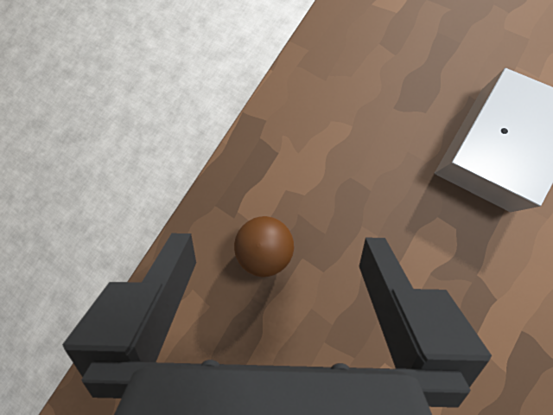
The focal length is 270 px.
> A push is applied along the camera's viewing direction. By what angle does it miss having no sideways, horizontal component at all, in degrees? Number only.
12
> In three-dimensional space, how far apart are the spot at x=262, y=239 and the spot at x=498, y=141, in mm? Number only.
173
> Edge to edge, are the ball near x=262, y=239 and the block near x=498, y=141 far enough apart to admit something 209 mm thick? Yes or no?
no
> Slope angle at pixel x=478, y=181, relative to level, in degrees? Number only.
89
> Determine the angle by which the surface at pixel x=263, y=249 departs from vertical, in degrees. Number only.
80
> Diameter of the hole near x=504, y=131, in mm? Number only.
5
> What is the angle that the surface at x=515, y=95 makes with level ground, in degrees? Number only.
0
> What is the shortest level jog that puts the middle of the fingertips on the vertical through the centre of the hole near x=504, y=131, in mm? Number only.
170
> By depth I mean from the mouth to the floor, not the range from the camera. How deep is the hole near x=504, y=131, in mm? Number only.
4
